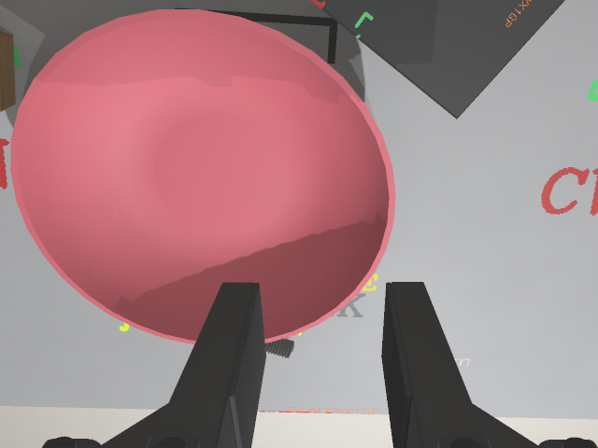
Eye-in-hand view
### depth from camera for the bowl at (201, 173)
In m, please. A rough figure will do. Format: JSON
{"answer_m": 0.24}

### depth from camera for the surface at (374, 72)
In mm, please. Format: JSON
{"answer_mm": 218}

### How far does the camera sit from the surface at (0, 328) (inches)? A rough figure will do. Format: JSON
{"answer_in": 12}

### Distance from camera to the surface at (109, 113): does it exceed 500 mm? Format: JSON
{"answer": false}

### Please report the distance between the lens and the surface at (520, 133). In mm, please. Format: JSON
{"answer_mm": 231}

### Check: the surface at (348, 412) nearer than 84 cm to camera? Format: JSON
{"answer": true}

